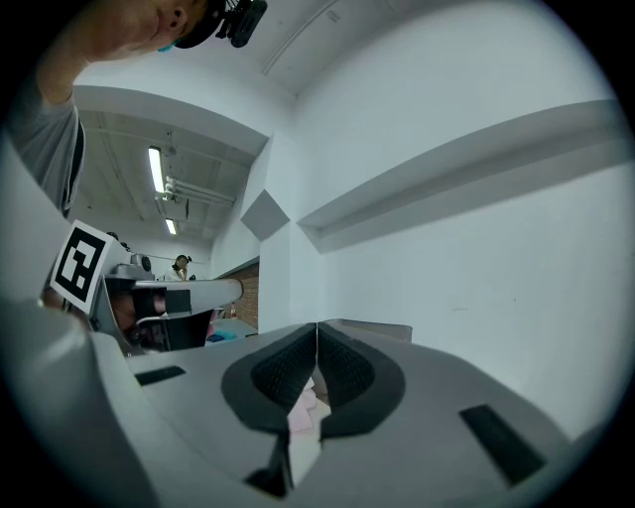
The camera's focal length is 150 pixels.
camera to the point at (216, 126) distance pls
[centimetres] 68 cm
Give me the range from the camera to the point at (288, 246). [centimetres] 70 cm
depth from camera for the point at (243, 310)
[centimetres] 168 cm
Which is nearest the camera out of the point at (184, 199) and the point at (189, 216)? The point at (184, 199)
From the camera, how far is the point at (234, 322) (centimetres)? 151 cm
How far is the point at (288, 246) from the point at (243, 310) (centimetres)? 144 cm
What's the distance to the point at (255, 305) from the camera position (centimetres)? 143 cm
